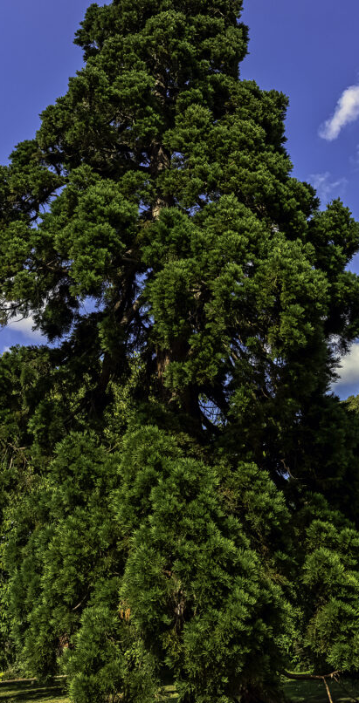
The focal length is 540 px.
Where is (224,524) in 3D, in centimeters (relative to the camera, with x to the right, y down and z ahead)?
(51, 199, 623)

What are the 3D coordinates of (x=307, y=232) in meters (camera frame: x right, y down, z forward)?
(2.32, -2.16, 9.99)

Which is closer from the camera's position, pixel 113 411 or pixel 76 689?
pixel 76 689

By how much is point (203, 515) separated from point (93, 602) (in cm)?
184

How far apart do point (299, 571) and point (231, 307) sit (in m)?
3.49

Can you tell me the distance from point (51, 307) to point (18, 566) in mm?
4416

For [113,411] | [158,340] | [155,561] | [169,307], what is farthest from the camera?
[113,411]

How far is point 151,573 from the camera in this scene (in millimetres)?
5757

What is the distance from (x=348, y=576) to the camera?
21.6 feet

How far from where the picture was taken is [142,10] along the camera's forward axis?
38.5 feet

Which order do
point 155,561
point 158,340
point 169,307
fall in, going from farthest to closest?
point 158,340, point 169,307, point 155,561

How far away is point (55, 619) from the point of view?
6.68 metres

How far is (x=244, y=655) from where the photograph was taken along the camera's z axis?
5.76m

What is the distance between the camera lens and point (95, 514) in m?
6.98

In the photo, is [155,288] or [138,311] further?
[138,311]

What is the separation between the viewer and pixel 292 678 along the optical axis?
7.42 metres

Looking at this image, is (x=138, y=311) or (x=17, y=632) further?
(x=138, y=311)

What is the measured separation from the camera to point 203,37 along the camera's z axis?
39.8 feet

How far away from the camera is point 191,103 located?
10.3 m

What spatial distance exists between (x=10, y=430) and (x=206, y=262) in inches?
161

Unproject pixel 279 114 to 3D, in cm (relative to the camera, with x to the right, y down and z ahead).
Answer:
(199, -470, 1097)

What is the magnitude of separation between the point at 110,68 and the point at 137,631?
9.72 meters

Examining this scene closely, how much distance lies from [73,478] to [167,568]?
2.03m
